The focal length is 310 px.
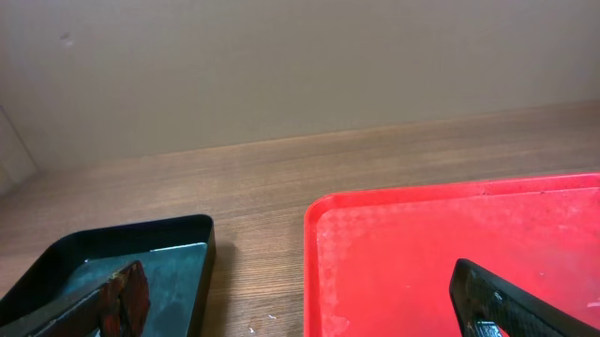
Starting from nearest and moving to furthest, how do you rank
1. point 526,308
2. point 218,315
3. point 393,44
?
point 526,308 < point 218,315 < point 393,44

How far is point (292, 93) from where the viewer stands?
0.579 meters

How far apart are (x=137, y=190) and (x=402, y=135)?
1.576 ft

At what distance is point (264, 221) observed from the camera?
0.398m

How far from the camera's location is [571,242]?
0.307m

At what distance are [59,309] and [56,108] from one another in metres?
0.663

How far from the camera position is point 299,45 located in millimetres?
537

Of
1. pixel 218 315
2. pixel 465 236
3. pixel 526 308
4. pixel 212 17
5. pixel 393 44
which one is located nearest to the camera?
pixel 526 308

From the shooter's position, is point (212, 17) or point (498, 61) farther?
point (498, 61)

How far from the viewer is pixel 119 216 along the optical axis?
0.447 meters

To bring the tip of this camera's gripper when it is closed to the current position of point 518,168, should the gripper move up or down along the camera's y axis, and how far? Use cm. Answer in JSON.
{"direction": "up", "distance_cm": 3.4}

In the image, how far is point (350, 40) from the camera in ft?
1.763

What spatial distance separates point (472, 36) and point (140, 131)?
65.3 centimetres

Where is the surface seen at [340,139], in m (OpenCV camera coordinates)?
(0.077, -0.057, 0.587)

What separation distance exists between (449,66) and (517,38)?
128 millimetres

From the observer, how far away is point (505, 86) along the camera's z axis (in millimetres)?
596

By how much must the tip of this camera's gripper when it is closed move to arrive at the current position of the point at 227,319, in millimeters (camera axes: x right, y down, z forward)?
(-67, 105, 183)

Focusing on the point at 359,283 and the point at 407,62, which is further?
the point at 407,62

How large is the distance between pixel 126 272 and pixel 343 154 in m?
0.467

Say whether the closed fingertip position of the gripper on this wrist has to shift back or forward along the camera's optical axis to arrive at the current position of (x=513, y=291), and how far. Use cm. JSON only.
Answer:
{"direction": "back", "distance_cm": 2.3}

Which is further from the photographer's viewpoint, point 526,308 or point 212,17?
point 212,17

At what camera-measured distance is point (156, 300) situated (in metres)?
0.301

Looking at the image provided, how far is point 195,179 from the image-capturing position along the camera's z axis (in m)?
0.516

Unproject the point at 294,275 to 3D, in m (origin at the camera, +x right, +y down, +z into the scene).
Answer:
(-0.006, 0.110, 0.314)

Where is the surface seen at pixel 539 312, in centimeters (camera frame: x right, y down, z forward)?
(5.0, 3.0, 6.3)

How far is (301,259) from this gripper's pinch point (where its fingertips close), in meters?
0.245

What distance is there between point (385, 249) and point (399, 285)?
0.048m
